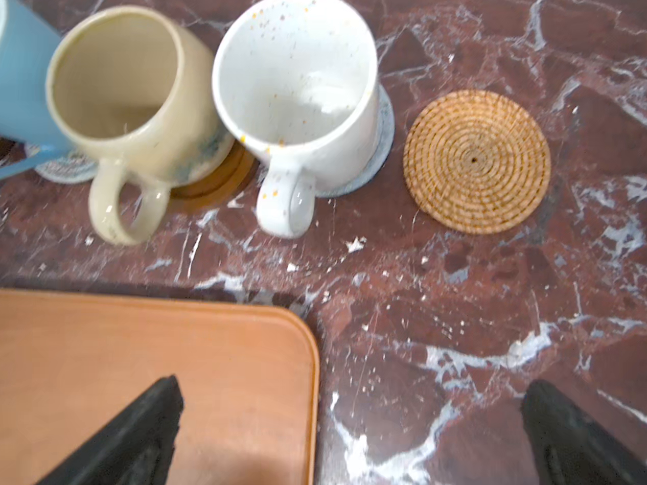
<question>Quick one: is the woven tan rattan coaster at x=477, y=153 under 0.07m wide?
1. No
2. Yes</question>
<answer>1</answer>
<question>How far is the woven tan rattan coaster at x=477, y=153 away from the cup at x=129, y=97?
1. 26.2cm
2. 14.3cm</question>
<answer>1</answer>
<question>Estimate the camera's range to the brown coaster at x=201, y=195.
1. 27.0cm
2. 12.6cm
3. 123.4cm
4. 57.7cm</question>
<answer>1</answer>
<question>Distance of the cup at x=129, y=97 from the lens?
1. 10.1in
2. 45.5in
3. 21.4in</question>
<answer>1</answer>
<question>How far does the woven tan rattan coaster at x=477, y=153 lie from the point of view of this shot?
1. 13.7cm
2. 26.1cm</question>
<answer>2</answer>
